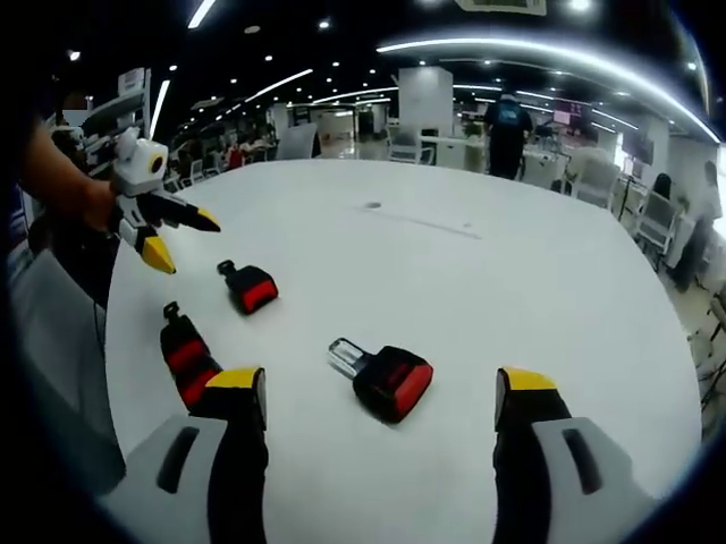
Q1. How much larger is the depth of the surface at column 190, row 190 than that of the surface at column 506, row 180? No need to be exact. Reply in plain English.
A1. From the viewpoint, the surface at column 190, row 190 is farther than the surface at column 506, row 180 by approximately 22 centimetres.

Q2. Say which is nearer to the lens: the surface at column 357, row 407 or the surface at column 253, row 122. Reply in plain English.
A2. Comparing the surface at column 357, row 407 with the surface at column 253, row 122, the nearer to the camera is the surface at column 357, row 407.

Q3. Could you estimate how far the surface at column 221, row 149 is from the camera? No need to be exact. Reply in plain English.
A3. The surface at column 221, row 149 appears at a camera distance of 469 centimetres.

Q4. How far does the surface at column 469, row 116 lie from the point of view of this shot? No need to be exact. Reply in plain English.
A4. The picture puts the surface at column 469, row 116 at a depth of 438 centimetres.

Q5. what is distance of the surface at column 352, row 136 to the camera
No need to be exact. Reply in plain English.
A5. The surface at column 352, row 136 has a depth from the camera of 545 centimetres.

